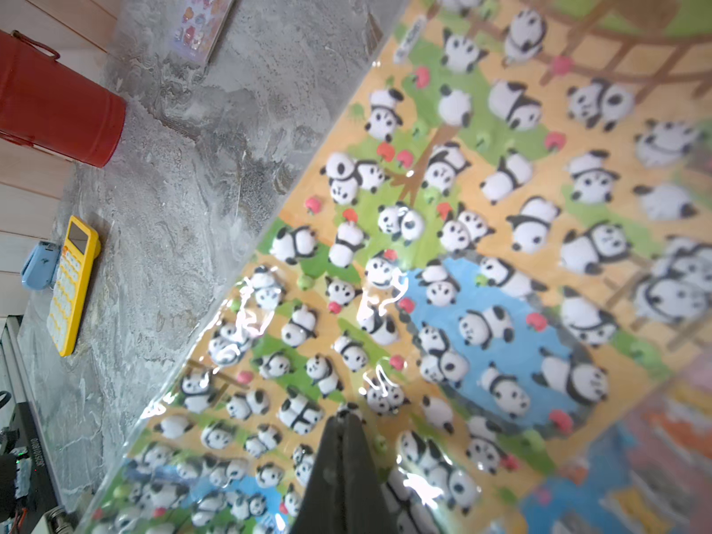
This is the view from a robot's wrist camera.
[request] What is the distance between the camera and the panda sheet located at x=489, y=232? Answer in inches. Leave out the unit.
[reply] 3.4
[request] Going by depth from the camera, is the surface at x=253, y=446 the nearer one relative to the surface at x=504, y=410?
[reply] no
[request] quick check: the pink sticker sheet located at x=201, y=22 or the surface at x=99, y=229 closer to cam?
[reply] pink sticker sheet located at x=201, y=22
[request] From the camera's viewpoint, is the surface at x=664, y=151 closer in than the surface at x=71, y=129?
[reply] yes
